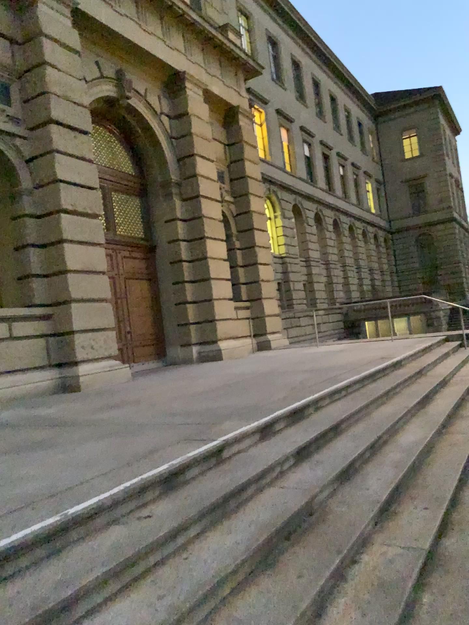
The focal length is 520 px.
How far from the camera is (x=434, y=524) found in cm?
321

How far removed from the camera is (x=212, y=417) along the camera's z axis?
14.0ft

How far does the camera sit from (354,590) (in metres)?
2.44

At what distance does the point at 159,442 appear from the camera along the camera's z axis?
3.64 meters

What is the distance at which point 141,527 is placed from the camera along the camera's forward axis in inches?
95.7

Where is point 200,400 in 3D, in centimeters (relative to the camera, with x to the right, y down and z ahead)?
(-32, 90, 497)

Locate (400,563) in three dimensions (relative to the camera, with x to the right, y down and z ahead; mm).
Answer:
(854, 1319, 2656)

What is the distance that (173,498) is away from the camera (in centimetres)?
275

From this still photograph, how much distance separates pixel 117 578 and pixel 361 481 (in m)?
2.00

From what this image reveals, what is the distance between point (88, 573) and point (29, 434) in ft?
8.46

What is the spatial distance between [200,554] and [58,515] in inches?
25.9

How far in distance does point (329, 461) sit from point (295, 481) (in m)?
0.50

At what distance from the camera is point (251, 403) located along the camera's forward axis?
15.3 ft

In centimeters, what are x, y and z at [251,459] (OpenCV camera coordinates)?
(12, 101, 342)

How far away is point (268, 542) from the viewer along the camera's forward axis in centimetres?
268

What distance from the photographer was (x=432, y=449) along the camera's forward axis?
4.64 m
